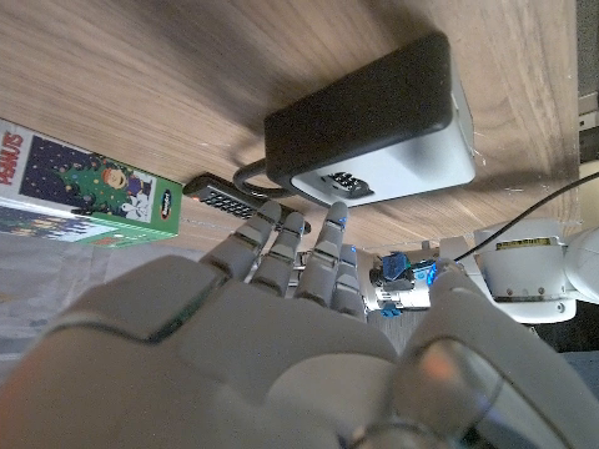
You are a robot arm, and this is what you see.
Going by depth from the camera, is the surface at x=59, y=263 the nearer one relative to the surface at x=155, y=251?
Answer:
yes
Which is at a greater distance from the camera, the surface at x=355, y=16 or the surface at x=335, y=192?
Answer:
the surface at x=335, y=192
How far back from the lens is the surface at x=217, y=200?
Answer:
31.1cm
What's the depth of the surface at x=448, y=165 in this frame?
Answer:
16.0cm
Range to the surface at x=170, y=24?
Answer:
13.7cm
